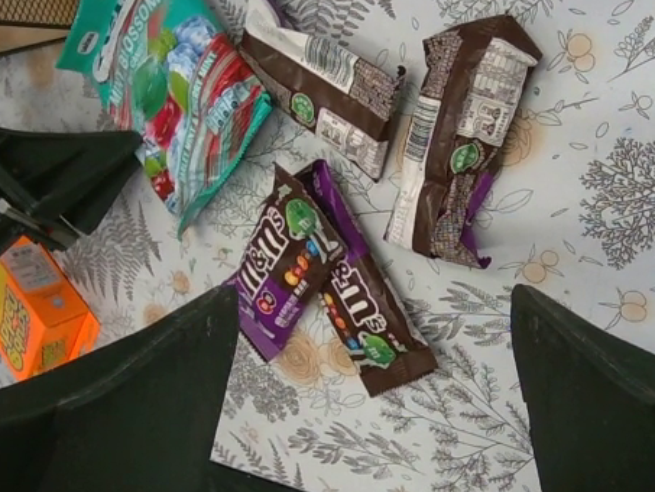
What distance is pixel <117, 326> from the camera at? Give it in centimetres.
approx. 51.6 centimetres
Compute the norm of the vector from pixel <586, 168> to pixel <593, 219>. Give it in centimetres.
approx. 2.3 centimetres
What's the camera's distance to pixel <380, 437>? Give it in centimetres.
approx. 36.2 centimetres
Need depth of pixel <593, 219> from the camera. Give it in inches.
approx. 9.7 inches
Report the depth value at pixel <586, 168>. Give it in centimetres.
approx. 24.3 centimetres
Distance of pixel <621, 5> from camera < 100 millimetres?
no
